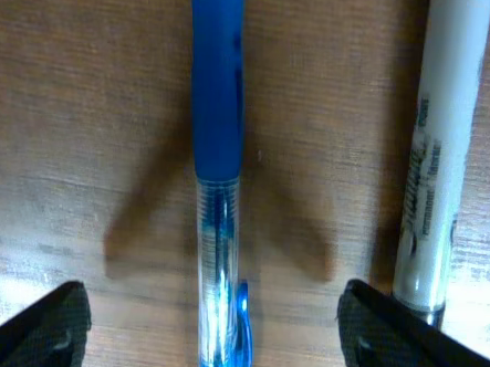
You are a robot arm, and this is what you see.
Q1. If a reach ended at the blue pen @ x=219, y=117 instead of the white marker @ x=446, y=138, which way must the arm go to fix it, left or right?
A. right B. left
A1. A

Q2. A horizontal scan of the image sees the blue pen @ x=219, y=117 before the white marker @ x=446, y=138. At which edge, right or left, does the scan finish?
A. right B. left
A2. A

